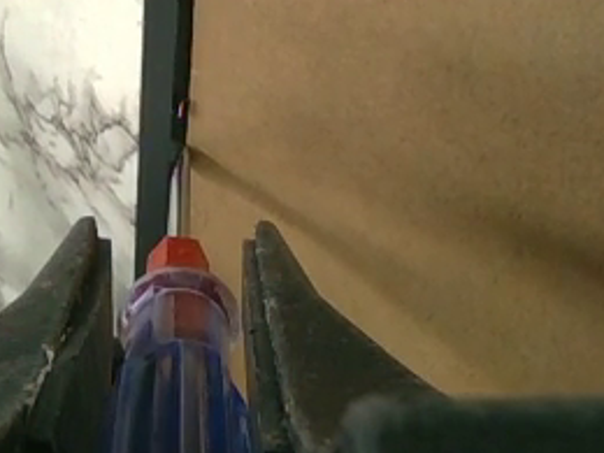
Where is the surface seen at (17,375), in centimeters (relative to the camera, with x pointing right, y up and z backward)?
(-2.7, -1.4, -8.5)

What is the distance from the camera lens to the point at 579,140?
149mm

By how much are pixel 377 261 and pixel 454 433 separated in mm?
157

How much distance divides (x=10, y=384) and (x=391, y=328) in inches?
4.77

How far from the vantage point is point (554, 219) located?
6.20 inches

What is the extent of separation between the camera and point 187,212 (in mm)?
240

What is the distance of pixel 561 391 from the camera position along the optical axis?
0.550ft

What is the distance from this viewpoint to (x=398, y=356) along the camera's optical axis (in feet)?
0.640

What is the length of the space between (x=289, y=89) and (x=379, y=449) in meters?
0.168

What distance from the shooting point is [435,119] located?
6.69 inches

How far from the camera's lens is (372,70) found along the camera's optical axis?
0.584ft

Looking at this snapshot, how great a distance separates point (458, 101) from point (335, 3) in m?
0.035

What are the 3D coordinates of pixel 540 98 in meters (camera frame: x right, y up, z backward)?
(0.039, 0.021, -0.152)

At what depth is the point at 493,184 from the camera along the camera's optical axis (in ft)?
0.539

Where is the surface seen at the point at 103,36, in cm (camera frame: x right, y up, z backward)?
(-6.1, 5.8, -27.1)

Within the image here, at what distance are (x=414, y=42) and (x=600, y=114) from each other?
0.039m

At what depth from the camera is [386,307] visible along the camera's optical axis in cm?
19.4

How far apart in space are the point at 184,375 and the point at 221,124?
4.61 inches
